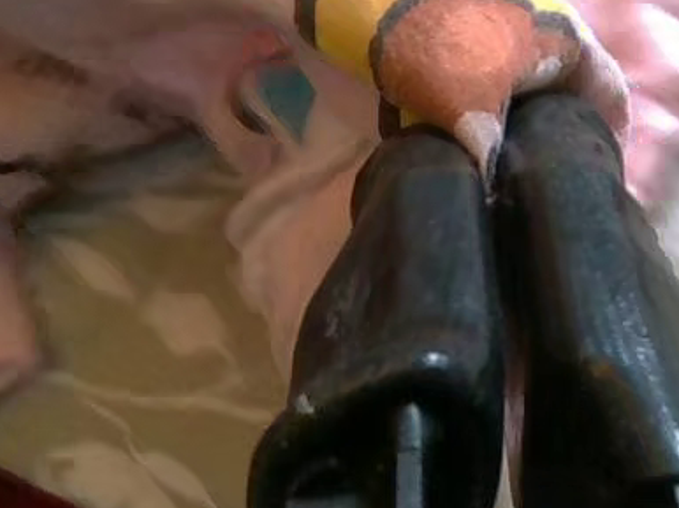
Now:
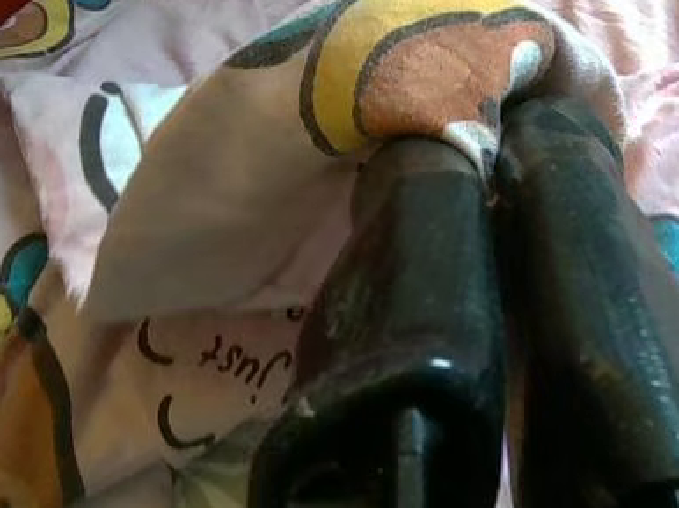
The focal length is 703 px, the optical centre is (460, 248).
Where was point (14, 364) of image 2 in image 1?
out of view
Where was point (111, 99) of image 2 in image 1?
out of view
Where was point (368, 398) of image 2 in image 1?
on the gripper
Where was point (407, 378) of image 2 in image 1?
on the gripper
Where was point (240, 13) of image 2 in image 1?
out of view
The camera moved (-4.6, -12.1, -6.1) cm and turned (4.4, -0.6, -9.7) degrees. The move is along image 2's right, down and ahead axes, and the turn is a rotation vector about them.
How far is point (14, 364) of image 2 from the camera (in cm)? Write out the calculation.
In image 1: out of view, so can't triangulate
Depth ≈ 30.8 cm
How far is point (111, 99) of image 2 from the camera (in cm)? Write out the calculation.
In image 1: out of view, so can't triangulate
Depth ≈ 34.7 cm
